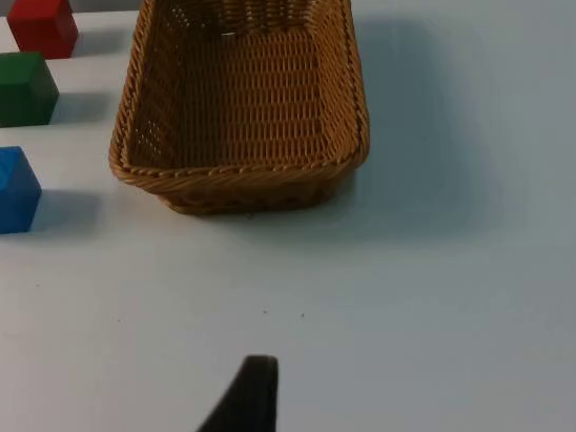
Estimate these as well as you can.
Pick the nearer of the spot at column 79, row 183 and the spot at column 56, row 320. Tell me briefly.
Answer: It's the spot at column 56, row 320.
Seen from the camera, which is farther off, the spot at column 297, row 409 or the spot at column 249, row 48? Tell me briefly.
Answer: The spot at column 249, row 48, by depth.
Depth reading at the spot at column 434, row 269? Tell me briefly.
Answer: 475 millimetres or so.
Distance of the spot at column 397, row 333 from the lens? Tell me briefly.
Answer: 440 millimetres.
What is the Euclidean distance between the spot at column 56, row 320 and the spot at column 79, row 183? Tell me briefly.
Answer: Close to 141 millimetres.
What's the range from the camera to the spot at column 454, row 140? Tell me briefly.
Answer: That's 567 millimetres.
